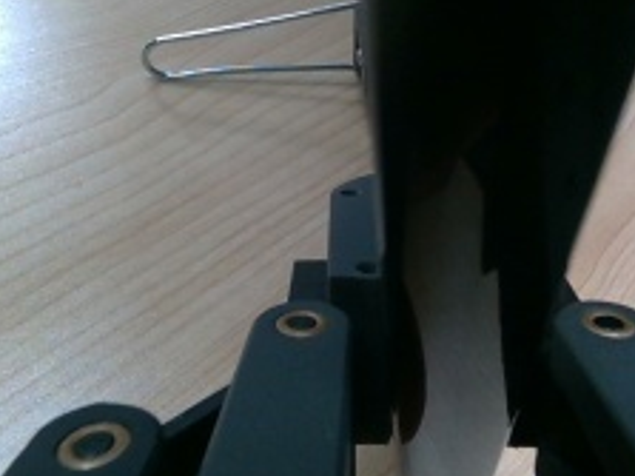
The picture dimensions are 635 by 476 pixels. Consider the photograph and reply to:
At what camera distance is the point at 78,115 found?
185 mm

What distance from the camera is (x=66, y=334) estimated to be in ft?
0.48

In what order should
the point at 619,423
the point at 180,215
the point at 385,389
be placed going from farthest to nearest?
the point at 180,215 > the point at 385,389 > the point at 619,423

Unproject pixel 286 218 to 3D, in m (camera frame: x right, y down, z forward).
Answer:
(-0.009, -0.006, 0.176)

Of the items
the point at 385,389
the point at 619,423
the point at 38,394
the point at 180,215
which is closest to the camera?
the point at 619,423

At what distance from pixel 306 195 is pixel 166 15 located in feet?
0.30

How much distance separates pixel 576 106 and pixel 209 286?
124 mm

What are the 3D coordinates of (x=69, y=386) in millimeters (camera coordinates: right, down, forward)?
(-54, 32, 138)

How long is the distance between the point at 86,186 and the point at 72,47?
0.193 feet

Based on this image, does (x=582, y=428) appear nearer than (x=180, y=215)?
Yes

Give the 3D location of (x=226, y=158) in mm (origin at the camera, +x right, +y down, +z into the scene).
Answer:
(-27, -24, 186)

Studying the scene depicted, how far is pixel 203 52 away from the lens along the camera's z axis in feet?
0.69

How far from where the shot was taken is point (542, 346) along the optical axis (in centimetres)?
7.3

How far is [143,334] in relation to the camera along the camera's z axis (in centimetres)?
14.9

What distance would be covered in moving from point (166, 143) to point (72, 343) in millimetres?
66

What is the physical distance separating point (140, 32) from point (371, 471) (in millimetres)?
160

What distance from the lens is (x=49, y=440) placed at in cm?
6.3

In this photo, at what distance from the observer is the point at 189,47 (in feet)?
0.69

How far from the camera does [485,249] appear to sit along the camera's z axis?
0.06 metres

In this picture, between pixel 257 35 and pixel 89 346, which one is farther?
pixel 257 35

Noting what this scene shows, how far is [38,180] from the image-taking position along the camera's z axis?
0.17 meters

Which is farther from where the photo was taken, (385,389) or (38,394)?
(38,394)

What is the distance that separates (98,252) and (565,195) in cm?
13.0
